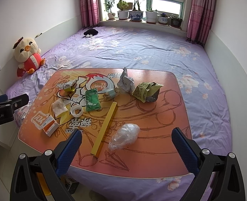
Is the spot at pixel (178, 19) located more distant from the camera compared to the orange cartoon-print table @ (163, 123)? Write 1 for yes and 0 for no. 1
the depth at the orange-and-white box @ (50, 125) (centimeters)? Roughly 26.1 centimeters
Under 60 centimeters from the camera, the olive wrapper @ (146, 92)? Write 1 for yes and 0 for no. 1
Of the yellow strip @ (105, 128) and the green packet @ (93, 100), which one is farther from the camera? The green packet
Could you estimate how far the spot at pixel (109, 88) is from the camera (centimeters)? Roughly 36.7 centimeters
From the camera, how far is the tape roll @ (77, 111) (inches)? Roughly 12.2 inches
